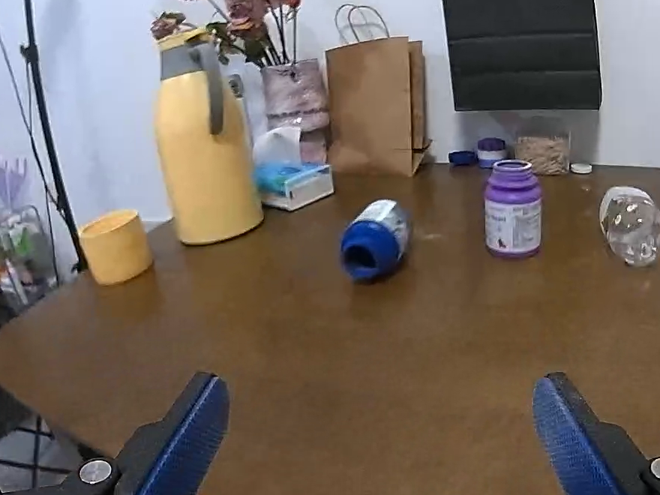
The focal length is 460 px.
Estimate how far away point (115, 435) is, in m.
0.297
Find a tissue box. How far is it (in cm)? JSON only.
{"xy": [285, 186], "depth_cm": 71.8}
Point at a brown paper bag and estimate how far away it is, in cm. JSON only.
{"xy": [377, 78], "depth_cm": 83.4}
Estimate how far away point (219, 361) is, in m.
0.381
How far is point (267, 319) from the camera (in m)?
0.442
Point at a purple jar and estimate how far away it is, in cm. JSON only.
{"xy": [510, 193], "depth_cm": 46.8}
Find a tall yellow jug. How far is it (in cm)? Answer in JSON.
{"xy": [198, 115], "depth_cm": 57.4}
